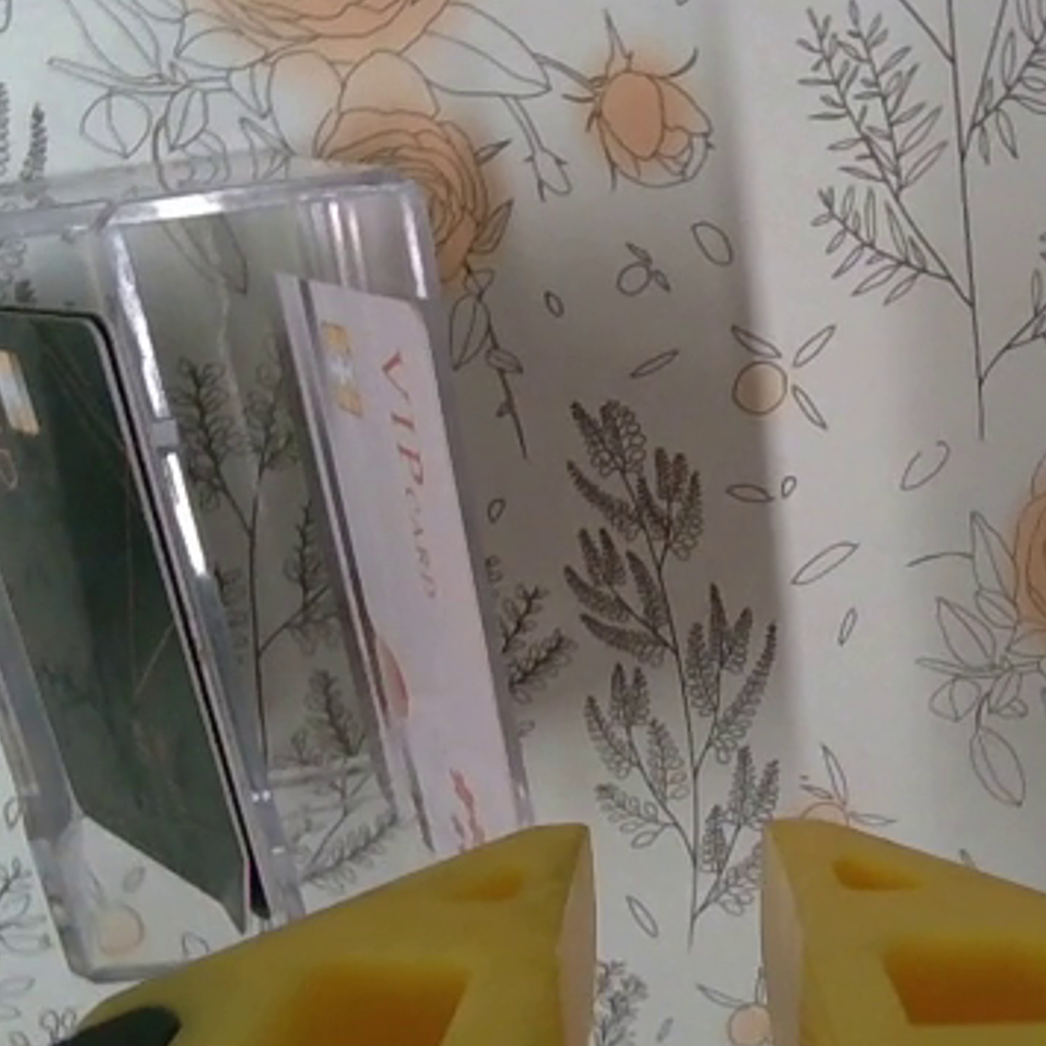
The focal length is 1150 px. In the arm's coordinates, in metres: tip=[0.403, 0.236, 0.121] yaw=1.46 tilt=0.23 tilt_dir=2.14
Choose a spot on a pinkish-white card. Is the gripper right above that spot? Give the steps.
Pinkish-white card: at (401, 559)
Spot straight below the gripper: (555, 473)
Gap right in the picture ≈ -0.024 m
Gap up in the picture ≈ 0.005 m (measured parallel to the ground, though from here the point appears below the landing spot)
Picture right, in the arm's axes = (cos(yaw), sin(yaw)) = (cos(1.46), sin(1.46)) = (0.111, 0.994)
Picture up, in the arm's axes = (-sin(yaw), cos(yaw)) = (-0.994, 0.111)
Move = gap right · picture right + gap up · picture up = -0.024 · (0.111, 0.994) + 0.005 · (-0.994, 0.111) = (-0.008, -0.023) m
New position = tip + move = (0.403, 0.236) + (-0.008, -0.023) = (0.395, 0.213) m
Distance to move = √((-0.008)² + (-0.023)²) = 0.024 m
Lined up (within 0.02 m)? 0.024 ≥ 0.02, so no
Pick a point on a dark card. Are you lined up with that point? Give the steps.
Dark card: at (86, 618)
Spot straight below the gripper: (555, 473)
Gap right in the picture ≈ -0.067 m
Gap up in the picture ≈ -0.006 m
Picture right, in the arm's axes = (cos(yaw), sin(yaw)) = (cos(1.46), sin(1.46)) = (0.111, 0.994)
Picture up, in the arm's axes = (-sin(yaw), cos(yaw)) = (-0.994, 0.111)
Move = gap right · picture right + gap up · picture up = -0.067 · (0.111, 0.994) + (-0.006) · (-0.994, 0.111) = (-0.001, -0.067) m
New position = tip + move = (0.403, 0.236) + (-0.001, -0.067) = (0.402, 0.169) m
Distance to move = √((-0.001)² + (-0.067)²) = 0.067 m
Lined up (within 0.02 m)? 0.067 ≥ 0.02, so no
